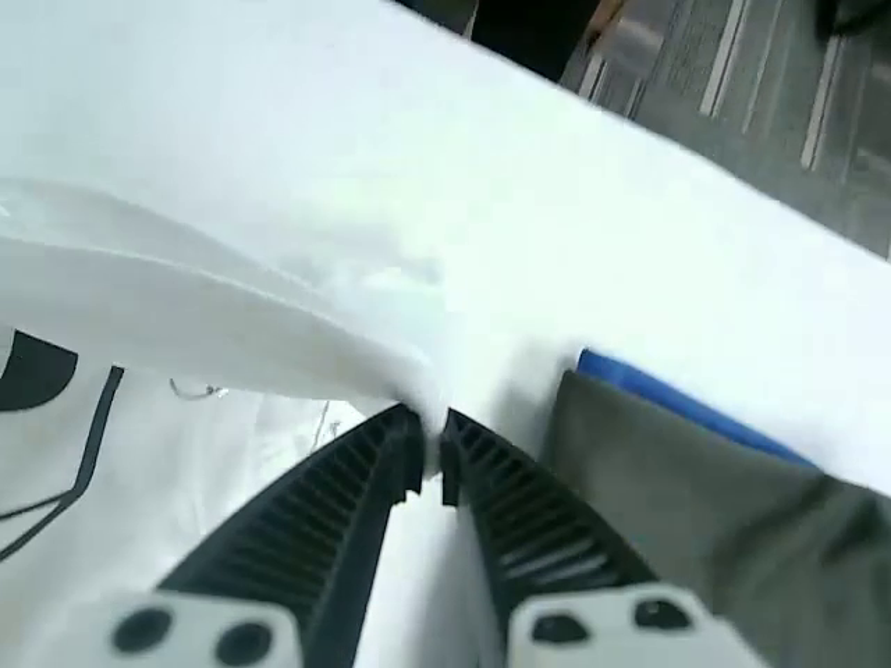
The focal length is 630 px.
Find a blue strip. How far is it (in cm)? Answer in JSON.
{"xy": [668, 397], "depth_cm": 24.5}
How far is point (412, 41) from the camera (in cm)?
27.9
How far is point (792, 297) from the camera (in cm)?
29.2
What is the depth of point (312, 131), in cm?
26.0
